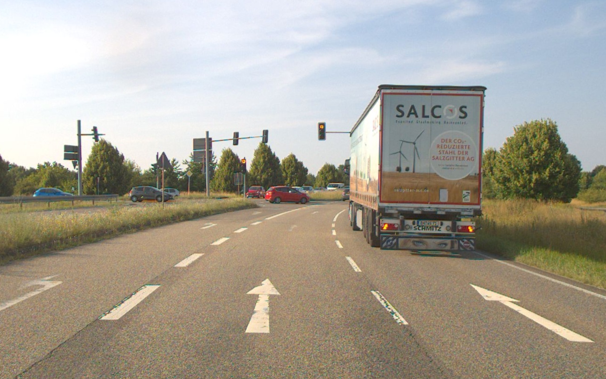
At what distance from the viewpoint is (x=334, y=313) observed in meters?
9.48

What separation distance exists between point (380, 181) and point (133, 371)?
40.6 ft

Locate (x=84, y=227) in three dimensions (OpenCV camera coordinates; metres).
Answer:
(-6.27, 1.05, 21.22)

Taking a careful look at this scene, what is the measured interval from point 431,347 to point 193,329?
2616mm

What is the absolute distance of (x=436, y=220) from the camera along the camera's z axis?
827 inches

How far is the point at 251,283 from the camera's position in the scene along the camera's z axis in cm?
1237

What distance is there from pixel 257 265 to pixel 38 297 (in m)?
5.54

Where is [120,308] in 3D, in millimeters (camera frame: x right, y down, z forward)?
(-2358, 1472, 9607)

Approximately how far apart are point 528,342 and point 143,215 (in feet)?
75.8

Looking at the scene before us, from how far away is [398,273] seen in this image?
1435cm

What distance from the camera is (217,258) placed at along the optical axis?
54.8 feet

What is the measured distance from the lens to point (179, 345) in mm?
7417

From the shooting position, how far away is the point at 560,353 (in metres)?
7.53

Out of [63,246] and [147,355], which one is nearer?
[147,355]

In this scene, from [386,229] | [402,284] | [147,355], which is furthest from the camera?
[386,229]

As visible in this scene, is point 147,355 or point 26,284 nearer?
point 147,355

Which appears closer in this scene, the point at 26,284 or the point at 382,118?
the point at 26,284

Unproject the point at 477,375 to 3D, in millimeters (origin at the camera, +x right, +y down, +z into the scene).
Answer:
(1480, 1507, 6468)

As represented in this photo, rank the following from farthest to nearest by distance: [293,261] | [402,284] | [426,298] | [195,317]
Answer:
[293,261], [402,284], [426,298], [195,317]

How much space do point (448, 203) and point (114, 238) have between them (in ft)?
33.9

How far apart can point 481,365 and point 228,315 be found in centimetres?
354

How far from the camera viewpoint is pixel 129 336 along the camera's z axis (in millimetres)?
7762

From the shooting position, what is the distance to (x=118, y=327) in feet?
27.3
